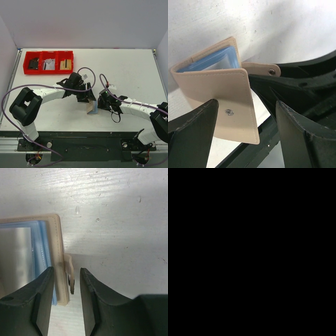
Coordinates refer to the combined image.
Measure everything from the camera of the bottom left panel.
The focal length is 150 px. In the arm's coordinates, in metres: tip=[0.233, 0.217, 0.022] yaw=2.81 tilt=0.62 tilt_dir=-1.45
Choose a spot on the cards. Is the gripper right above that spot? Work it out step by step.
Cards: pixel (13, 255)
Going straight down, the gripper lands at: (68, 268)
Gap right in the picture ≈ -0.049 m
Gap up in the picture ≈ 0.014 m
Picture right, in the arm's axes = (cos(yaw), sin(yaw)) = (cos(2.81), sin(2.81)) = (-0.946, 0.326)
Picture up, in the arm's axes = (-sin(yaw), cos(yaw)) = (-0.326, -0.946)
Move = gap right × picture right + gap up × picture up = -0.049 × (-0.946, 0.326) + 0.014 × (-0.326, -0.946) = (0.042, -0.029) m
Goal = tip + move = (0.233, 0.217) + (0.042, -0.029) = (0.275, 0.188) m
Distance to move = √(0.042² + (-0.029)²) = 0.051 m
Lined up (within 0.02 m)? 0.051 ≥ 0.02, so no
